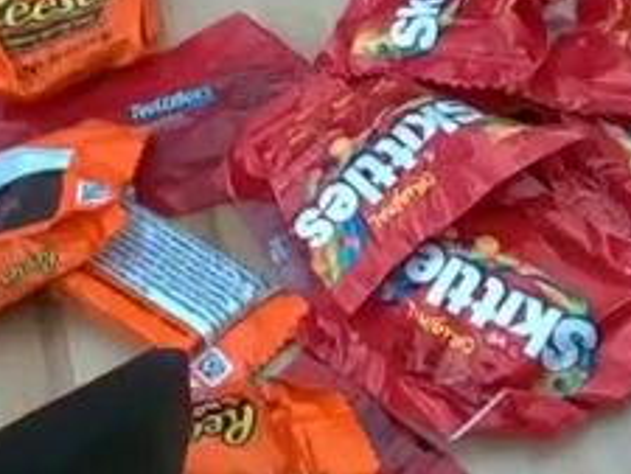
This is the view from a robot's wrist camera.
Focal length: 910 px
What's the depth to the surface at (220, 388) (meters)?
0.221 meters
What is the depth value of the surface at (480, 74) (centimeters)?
24.0 centimeters
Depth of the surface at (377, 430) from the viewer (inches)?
8.5 inches
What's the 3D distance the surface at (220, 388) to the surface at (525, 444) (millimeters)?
73 millimeters
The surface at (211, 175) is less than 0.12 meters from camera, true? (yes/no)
no
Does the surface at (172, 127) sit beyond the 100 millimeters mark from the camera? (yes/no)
yes
